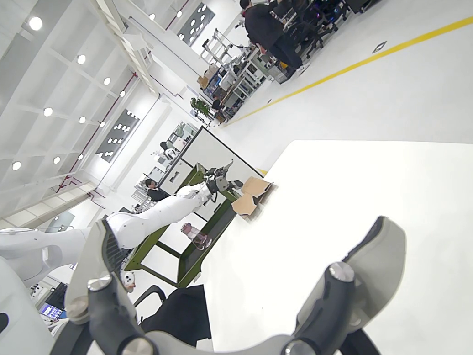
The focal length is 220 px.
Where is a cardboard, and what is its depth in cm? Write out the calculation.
Pixel: (254, 187)
Endpoints: (237, 214), (261, 179)
Size in the image = sqrt((261 - 237)^2 + (214 - 179)^2) = 42 px
True size ≈ 14.6 cm
Distance from the camera = focal length * true size / size in the image = 220 * 14.6 / 42 = 76.5 cm
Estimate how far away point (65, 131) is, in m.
5.513
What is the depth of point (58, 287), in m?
4.395
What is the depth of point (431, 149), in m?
0.337
